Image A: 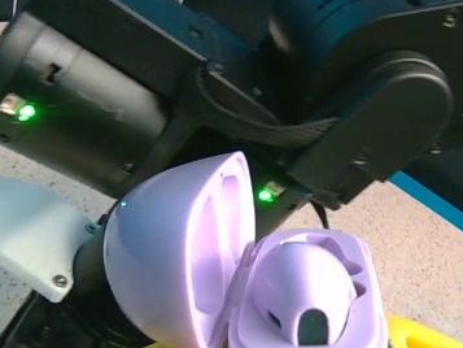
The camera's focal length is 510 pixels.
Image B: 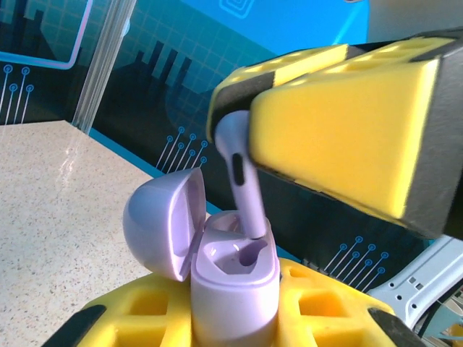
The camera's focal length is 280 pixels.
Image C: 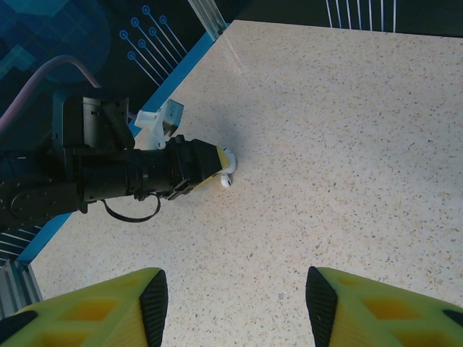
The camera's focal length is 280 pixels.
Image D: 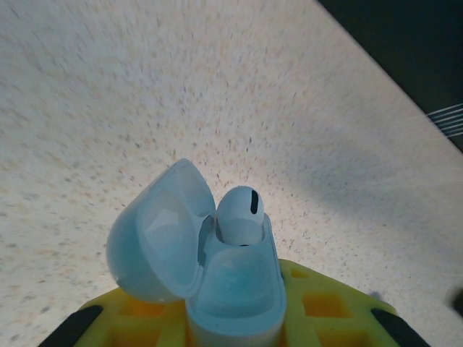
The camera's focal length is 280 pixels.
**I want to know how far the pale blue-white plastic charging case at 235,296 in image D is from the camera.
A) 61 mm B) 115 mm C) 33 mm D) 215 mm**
A

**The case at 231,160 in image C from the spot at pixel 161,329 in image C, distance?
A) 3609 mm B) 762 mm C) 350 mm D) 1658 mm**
C

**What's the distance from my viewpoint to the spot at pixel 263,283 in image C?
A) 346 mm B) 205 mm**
A

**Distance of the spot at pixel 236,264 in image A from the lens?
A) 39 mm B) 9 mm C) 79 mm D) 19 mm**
C

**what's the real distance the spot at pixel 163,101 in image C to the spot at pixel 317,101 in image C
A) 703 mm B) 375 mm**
B

